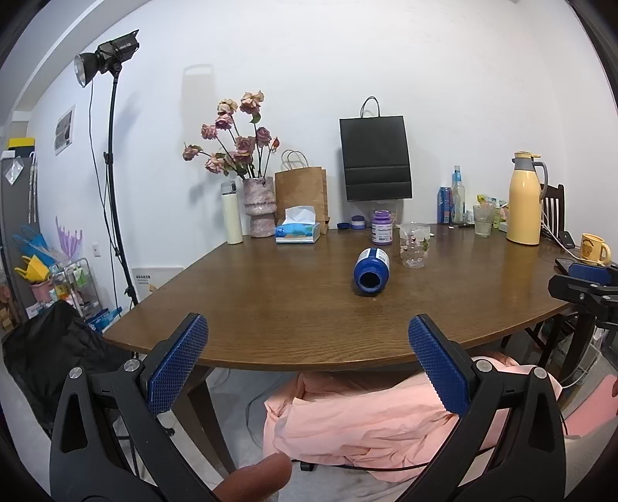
lens-to-blue cup at pixel (370,270) distance (mm): 380
depth of the spot at (116,147) (mm): 975
lens-to-worktop at pixel (293,309) distance (mm): 380
the spot at (225,143) or the spot at (143,250) farther away: spot at (143,250)
